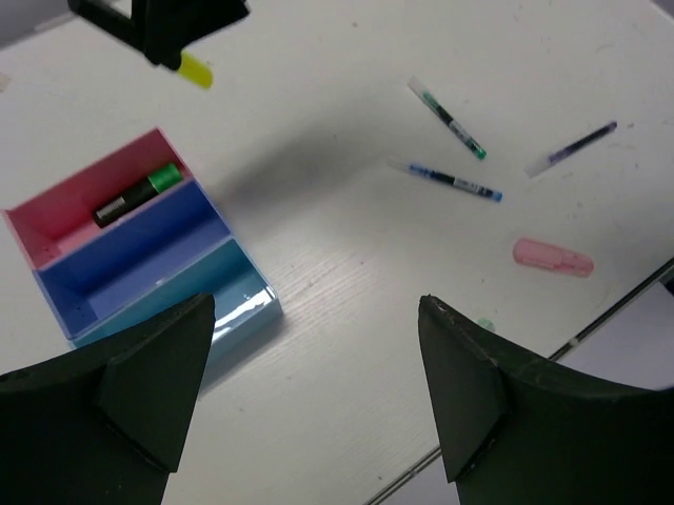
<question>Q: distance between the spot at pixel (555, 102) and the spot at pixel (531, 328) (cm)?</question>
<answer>About 30.5 cm</answer>
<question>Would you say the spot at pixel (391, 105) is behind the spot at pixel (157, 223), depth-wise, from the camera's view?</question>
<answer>Yes</answer>
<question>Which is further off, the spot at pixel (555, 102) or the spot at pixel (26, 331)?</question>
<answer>The spot at pixel (555, 102)</answer>
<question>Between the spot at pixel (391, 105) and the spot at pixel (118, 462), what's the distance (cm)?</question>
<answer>About 51.3 cm</answer>
